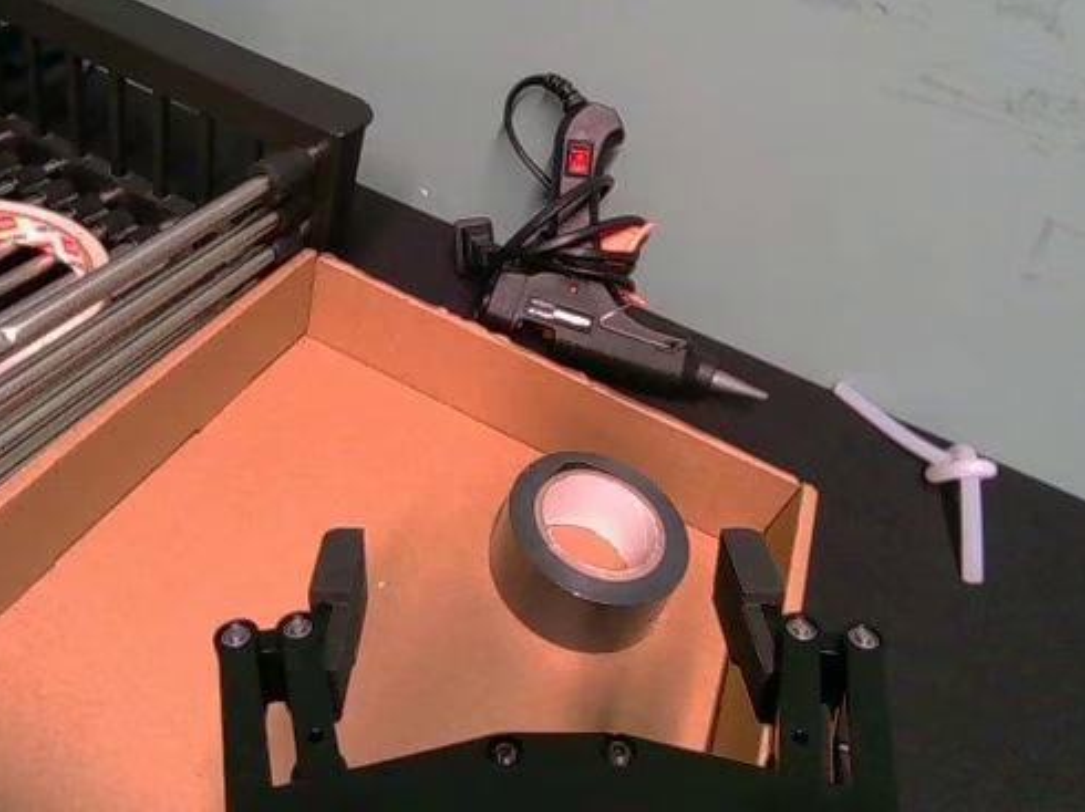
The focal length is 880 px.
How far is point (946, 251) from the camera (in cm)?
34.8
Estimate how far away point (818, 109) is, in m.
0.341
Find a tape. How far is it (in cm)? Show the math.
Location: (579, 602)
Endpoints: (506, 500), (665, 601)
Span in the image = √((665 - 506)² + (601 - 500)²) = 188 px
Actual span ≈ 5.6 cm
Distance = focal length × actual span / span in the image = 880 × 5.6 / 188 = 26.2 cm
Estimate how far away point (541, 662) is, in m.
0.257
